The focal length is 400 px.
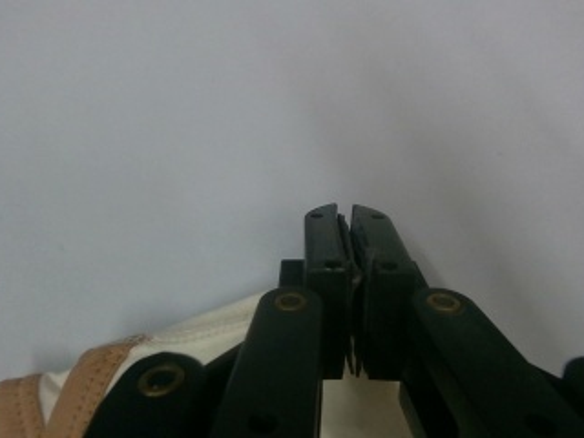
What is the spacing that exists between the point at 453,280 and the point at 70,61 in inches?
6.04

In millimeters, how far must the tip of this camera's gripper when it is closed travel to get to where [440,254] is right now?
33

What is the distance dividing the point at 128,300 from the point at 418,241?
0.291 ft

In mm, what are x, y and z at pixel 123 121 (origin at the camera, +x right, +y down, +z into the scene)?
(-58, -34, 139)

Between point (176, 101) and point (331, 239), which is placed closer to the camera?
point (331, 239)

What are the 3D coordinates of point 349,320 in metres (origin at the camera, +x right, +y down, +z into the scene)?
(0.012, 0.021, 0.081)

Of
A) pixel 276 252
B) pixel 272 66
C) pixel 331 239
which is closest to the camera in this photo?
pixel 331 239

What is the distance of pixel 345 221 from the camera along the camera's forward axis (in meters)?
0.106

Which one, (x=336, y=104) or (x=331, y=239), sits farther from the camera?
(x=336, y=104)

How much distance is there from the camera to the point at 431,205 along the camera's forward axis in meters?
0.124

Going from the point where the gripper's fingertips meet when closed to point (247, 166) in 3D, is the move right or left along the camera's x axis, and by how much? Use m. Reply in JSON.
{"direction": "left", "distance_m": 0.027}

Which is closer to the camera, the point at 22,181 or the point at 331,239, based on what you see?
the point at 331,239

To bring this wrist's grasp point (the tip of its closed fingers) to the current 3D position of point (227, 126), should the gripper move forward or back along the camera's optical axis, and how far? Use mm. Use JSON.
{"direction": "forward", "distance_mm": 24}

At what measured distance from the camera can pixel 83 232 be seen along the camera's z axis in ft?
0.415

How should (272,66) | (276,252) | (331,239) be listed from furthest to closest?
(272,66) > (276,252) > (331,239)

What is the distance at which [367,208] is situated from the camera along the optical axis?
0.377 ft

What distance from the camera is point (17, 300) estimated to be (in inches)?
4.75

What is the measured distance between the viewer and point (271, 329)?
0.217 ft

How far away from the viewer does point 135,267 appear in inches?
4.80

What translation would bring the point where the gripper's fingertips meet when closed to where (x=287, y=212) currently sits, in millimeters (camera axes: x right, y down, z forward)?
(-14, -8, 13)

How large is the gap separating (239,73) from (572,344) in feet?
0.443

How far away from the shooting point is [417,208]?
0.123 m

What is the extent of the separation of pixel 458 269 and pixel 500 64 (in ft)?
0.256

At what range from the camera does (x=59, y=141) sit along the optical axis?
0.450 ft

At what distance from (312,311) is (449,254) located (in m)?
0.065

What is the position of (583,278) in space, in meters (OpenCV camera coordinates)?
(0.086, 0.018, 0.114)

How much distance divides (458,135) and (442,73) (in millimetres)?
25
